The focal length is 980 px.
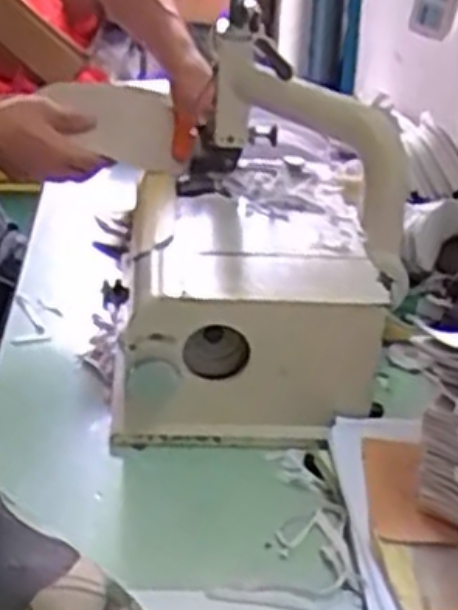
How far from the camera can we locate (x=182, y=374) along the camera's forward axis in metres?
0.823

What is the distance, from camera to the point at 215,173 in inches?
40.22

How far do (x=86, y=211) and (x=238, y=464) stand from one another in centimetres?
69.4

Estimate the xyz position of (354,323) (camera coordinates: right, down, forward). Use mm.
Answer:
(106, 16, 824)

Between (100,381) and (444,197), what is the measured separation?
0.449 metres

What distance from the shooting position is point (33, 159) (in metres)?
1.021

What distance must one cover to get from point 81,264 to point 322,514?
2.486 ft

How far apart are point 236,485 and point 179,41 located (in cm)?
51.3

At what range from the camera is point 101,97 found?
3.519 ft

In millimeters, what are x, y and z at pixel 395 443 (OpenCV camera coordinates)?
(138, 115, 808)

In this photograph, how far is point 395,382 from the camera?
0.963m

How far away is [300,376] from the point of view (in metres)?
0.848

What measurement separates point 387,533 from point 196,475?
0.185 m

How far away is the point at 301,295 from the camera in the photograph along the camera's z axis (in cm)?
83.2

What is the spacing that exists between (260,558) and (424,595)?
0.448 ft

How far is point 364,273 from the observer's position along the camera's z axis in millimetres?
850

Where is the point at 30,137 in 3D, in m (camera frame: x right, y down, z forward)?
(-0.203, -0.170, 1.009)

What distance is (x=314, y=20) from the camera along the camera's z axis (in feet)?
9.296
